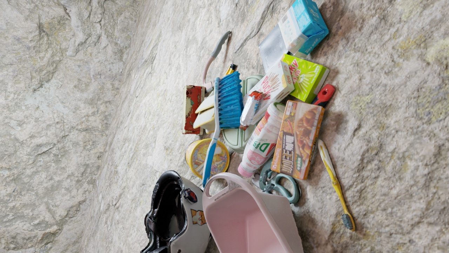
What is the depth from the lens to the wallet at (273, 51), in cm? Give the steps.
Edge pixels: (277, 24), (265, 72)
Actual size across the view ≈ 13.7 cm
Size in pixels = √((277 − 265)² + (72 − 24)²) = 49 px
Focal length ≈ 320 px
Depth = focal length × actual size ÷ size in pixels = 320 × 13.7 ÷ 49 = 89.5 cm
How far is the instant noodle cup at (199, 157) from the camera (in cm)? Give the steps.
Edge pixels: (185, 157), (229, 157)
Actual size across the view ≈ 13.3 cm
Size in pixels = 229 − 185 = 44 px
Depth = focal length × actual size ÷ size in pixels = 320 × 13.3 ÷ 44 = 96.7 cm
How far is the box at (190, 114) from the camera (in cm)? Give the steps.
Edge pixels: (194, 85), (192, 134)
Actual size across the view ≈ 16.8 cm
Size in pixels = √((194 − 192)² + (134 − 85)²) = 49 px
Depth = focal length × actual size ÷ size in pixels = 320 × 16.8 ÷ 49 = 109.7 cm
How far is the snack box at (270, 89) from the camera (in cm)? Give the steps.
Edge pixels: (244, 105), (288, 65)
Actual size across the view ≈ 14.7 cm
Size in pixels = √((288 − 244)² + (105 − 65)²) = 59 px
Depth = focal length × actual size ÷ size in pixels = 320 × 14.7 ÷ 59 = 79.7 cm
